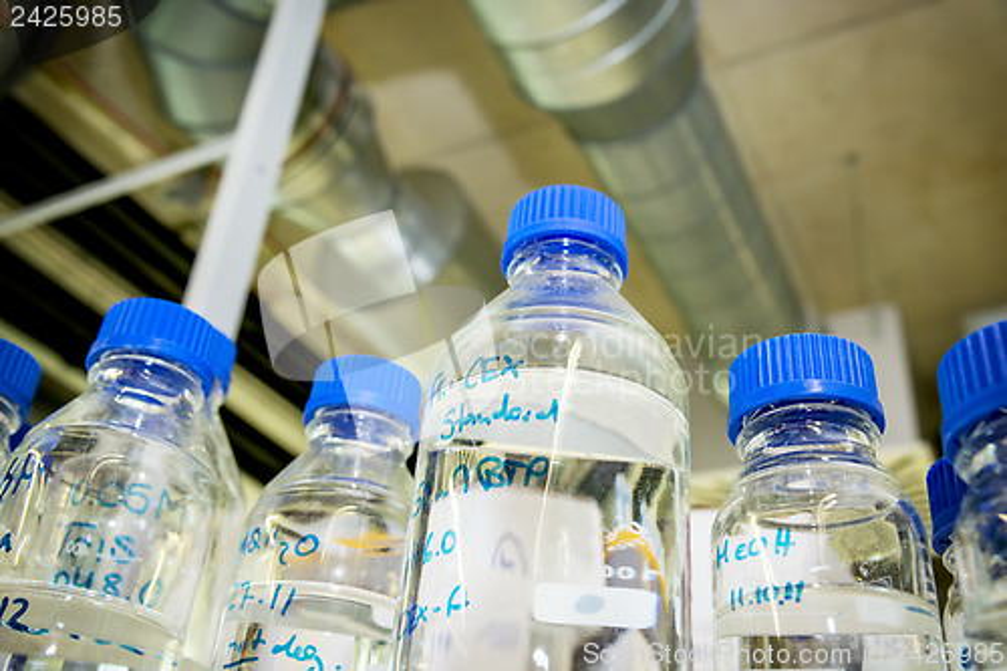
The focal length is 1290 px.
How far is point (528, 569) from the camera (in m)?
0.43
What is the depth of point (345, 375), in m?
0.54
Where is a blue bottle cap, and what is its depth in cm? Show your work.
Pixel: (802, 375)
Edge pixels: (732, 381), (873, 371)
Apparent size = √((873 - 732)² + (381 - 371)²) = 141 px
Actual size ≈ 5.2 cm
Depth = focal length × actual size / apparent size = 1290 × 5.2 / 141 = 47.6 cm
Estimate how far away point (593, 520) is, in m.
0.44
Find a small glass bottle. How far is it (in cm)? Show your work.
Pixel: (329, 530)
Edge pixels: (284, 667), (385, 361)
Apparent size = √((385 - 284)² + (667 - 361)²) = 322 px
Actual size ≈ 12.9 cm
Depth = focal length × actual size / apparent size = 1290 × 12.9 / 322 = 51.7 cm
